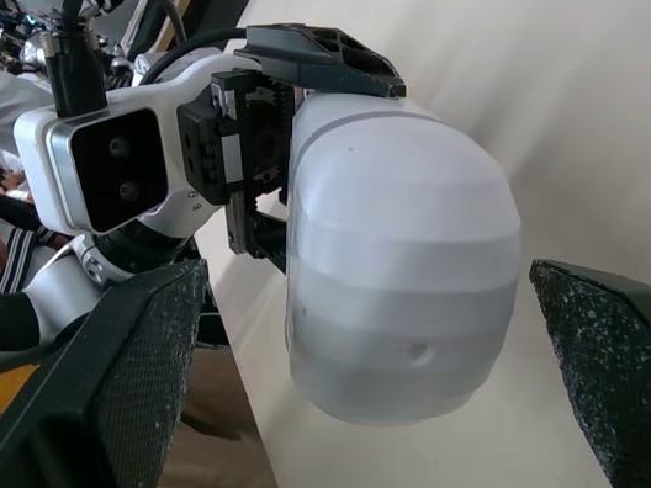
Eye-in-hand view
The surface at column 445, row 164 is at a depth of 9.0 cm.
Judging by eye, the surface at column 123, row 263 is 33.0 cm from the camera.
From where the picture was taken, the surface at column 155, row 75 is about 21.9 cm away.
